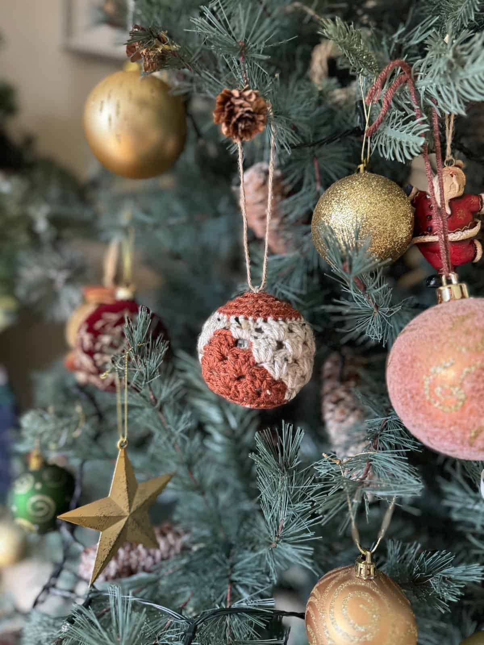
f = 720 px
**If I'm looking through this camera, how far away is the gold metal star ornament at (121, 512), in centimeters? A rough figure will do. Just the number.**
42

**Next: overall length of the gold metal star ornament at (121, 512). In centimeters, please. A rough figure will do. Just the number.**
9

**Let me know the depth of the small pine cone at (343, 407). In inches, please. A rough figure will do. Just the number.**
19

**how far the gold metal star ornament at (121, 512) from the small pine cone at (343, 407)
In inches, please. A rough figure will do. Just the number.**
7

